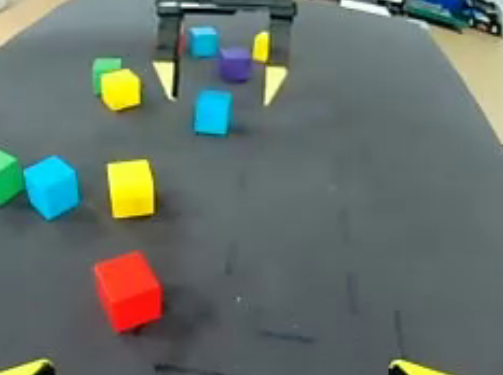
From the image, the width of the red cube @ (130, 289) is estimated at 33mm.
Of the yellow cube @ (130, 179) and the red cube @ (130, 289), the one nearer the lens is the red cube.
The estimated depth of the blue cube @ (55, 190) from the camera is 309mm.
